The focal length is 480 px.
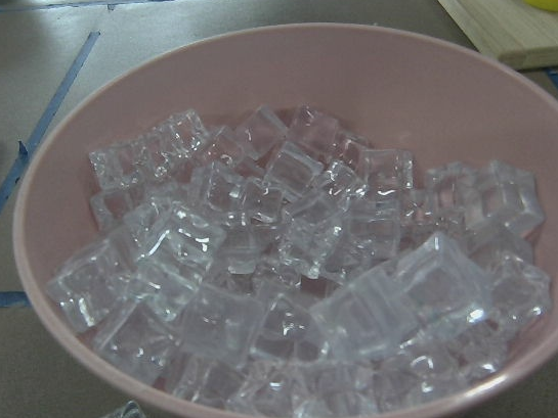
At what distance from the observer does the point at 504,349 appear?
149 millimetres

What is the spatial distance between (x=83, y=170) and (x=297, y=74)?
0.117 m

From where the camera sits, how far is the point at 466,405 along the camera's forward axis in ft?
0.358

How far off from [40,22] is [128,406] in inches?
18.10

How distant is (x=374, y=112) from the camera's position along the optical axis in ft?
0.812

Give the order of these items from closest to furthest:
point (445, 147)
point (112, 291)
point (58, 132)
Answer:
point (112, 291), point (58, 132), point (445, 147)

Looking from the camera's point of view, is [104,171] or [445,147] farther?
[445,147]

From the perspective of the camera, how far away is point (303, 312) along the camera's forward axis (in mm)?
156

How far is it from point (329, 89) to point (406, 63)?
4.1 cm

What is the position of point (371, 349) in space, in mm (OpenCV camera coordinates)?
(28, 42, 143)

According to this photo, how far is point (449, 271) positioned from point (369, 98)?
0.403 ft

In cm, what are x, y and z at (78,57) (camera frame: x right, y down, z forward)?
(-18.9, -14.2, 44.7)

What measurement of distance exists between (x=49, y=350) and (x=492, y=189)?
21.3 centimetres

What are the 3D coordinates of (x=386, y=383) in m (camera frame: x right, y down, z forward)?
(0.031, 0.051, 0.138)

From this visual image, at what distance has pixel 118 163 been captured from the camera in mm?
212

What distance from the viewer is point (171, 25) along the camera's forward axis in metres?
0.482

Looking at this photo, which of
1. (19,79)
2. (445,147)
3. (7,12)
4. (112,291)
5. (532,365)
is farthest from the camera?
(7,12)

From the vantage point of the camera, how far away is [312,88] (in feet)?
0.822

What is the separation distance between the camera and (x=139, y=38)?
466 millimetres

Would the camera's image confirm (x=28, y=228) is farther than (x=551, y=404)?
No

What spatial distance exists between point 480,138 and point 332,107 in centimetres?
7.6

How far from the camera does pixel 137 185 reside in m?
0.213

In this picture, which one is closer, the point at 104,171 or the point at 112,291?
the point at 112,291
